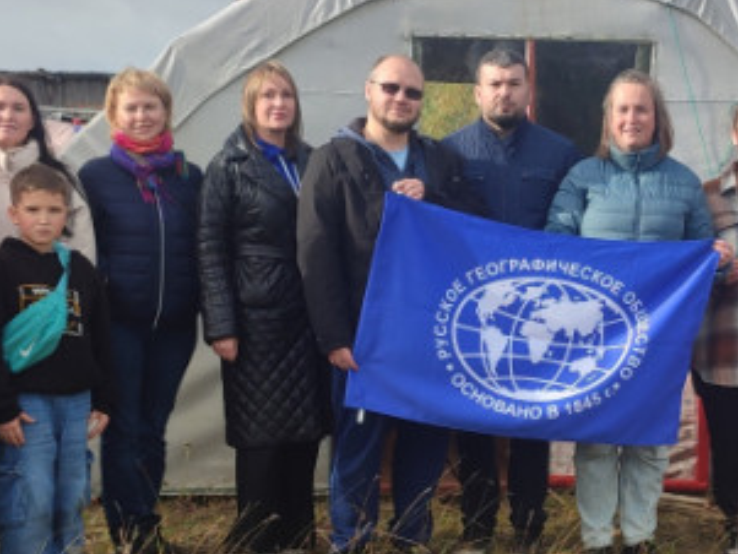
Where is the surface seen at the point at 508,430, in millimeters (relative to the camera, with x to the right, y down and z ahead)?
(536, 587, 4405)

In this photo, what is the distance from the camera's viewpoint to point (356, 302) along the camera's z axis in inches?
176

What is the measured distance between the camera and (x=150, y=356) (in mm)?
4758

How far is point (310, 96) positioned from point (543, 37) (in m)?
1.25

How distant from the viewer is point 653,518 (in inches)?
181

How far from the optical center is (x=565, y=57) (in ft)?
19.9

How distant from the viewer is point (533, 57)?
6059 mm

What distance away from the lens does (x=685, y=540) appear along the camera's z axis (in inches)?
207

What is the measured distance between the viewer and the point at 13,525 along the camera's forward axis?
4261 mm

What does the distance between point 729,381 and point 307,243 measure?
1.78m

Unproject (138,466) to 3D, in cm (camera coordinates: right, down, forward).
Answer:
(-90, 75, 475)

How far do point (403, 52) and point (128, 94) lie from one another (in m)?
1.82

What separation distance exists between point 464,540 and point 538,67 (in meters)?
2.60

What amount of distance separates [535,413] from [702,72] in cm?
242

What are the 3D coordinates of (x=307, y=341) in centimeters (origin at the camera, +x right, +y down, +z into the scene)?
(-23, 25, 459)

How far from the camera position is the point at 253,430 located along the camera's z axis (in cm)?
459

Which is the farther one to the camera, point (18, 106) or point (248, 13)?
point (248, 13)

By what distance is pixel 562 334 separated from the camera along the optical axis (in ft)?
14.5

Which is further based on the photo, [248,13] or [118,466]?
[248,13]

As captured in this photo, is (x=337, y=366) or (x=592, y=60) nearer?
(x=337, y=366)

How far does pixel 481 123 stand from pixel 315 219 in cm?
85
